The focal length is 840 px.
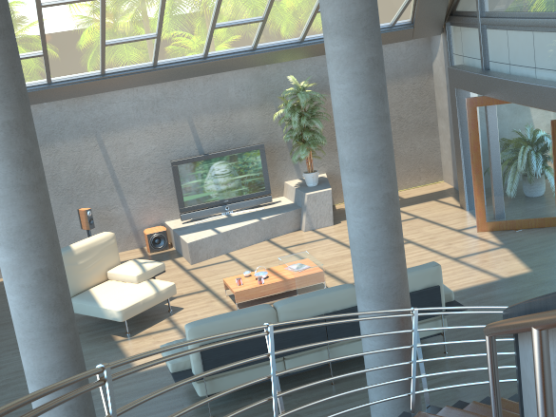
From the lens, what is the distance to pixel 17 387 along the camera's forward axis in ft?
30.5

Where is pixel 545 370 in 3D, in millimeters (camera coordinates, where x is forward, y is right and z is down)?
(2007, 632, 384)

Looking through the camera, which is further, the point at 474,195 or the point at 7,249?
the point at 474,195

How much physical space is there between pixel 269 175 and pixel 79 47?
4.42m

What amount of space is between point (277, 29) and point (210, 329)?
230 inches

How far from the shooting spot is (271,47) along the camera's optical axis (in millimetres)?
12746

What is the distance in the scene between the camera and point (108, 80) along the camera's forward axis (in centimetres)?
1217

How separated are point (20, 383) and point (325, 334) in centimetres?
362

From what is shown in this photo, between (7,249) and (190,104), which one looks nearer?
(7,249)

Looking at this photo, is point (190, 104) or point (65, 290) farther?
point (190, 104)

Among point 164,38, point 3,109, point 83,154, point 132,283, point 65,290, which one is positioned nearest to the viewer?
point 3,109

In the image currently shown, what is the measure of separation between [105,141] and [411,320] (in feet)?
28.0

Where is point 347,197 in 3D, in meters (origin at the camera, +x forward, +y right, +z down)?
(5.82, 0.48, -0.08)

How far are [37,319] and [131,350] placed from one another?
4760mm

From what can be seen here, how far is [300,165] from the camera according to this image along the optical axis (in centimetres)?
1460

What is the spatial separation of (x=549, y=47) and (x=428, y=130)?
5.05 meters

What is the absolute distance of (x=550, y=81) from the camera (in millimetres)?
10185

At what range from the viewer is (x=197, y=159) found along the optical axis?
1361 cm

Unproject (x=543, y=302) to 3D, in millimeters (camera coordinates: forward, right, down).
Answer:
(2139, 669, 237)

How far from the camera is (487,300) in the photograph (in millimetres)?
9813

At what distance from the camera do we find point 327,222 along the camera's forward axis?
13678 mm

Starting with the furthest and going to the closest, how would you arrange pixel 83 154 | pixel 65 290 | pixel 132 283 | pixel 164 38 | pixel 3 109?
pixel 83 154 → pixel 164 38 → pixel 132 283 → pixel 65 290 → pixel 3 109

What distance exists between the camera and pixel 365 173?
5.68 meters
